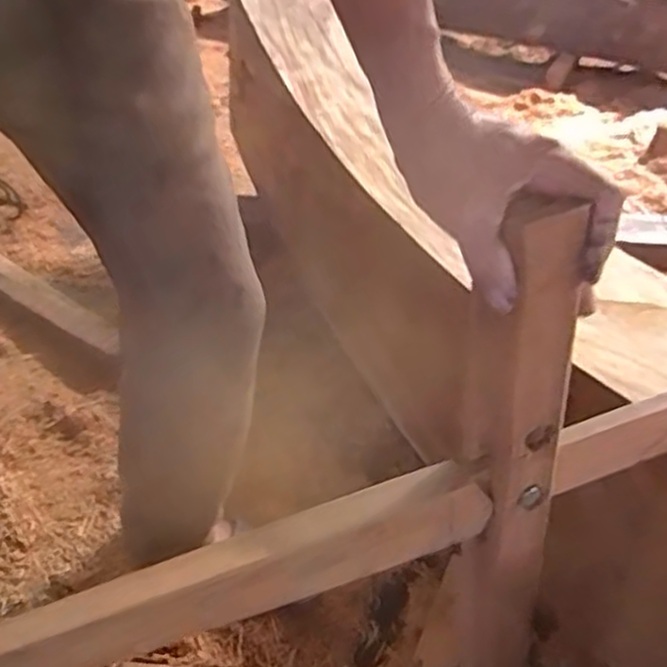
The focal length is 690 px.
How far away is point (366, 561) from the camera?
19.04 inches

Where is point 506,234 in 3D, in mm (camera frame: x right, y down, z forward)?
(96, -50, 454)

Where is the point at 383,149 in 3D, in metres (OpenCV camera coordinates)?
(0.065, -0.272, 1.244)

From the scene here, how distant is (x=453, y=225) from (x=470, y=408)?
0.148 meters

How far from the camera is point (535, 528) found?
557 mm

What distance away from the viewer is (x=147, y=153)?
0.535 m

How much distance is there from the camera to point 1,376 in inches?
46.10

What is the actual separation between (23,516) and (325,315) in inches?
27.01

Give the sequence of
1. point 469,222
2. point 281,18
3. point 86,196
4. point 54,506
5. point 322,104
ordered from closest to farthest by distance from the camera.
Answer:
1. point 469,222
2. point 86,196
3. point 54,506
4. point 322,104
5. point 281,18

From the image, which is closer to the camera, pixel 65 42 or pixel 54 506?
pixel 65 42

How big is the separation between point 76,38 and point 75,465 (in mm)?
651

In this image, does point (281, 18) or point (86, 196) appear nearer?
point (86, 196)

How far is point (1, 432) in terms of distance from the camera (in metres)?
1.006

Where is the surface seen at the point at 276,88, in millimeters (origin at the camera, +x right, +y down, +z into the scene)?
(-120, -418, 1405)

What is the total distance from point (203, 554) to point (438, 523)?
17.7 centimetres

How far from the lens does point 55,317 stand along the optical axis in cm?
124.2

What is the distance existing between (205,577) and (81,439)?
0.646m

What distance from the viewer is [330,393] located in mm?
1283

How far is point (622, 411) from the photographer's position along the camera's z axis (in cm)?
63.9

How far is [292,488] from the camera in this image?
3.324 feet

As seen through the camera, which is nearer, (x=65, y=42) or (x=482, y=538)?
(x=65, y=42)

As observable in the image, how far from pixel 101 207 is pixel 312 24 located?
1.089 meters

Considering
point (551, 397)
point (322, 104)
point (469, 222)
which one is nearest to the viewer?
point (469, 222)
